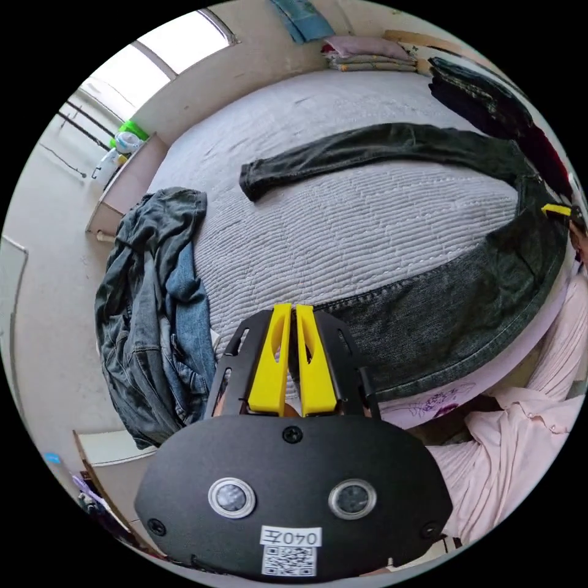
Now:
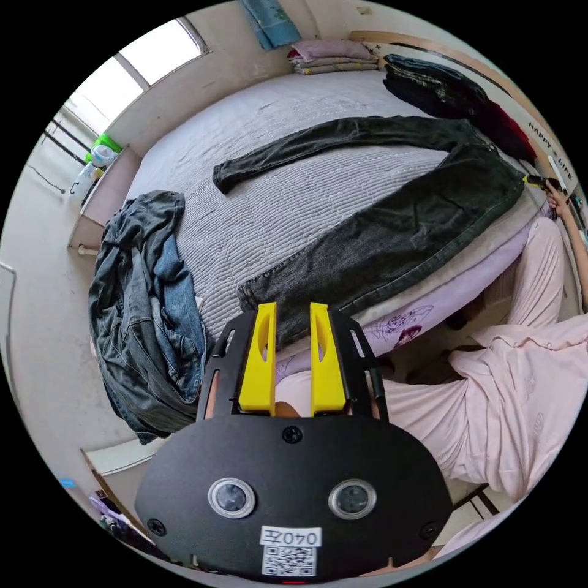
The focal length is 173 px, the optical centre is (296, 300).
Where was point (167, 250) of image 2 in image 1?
[182, 262]
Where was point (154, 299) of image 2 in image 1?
[163, 321]
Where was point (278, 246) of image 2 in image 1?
[318, 289]
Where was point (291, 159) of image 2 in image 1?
[337, 167]
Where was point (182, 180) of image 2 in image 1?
[206, 177]
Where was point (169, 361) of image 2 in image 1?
[176, 398]
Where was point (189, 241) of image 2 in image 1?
[208, 256]
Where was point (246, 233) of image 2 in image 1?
[277, 261]
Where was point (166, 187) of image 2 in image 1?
[189, 183]
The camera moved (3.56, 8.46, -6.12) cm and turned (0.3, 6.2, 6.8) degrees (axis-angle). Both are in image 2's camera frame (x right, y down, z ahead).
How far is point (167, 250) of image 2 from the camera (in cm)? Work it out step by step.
Match in image 1: (182, 262)
Lens distortion: too large to triangulate
Depth ≈ 37.7 cm
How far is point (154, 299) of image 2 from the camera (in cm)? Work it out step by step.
Match in image 1: (163, 321)
Lens distortion: too large to triangulate
Depth ≈ 33.5 cm
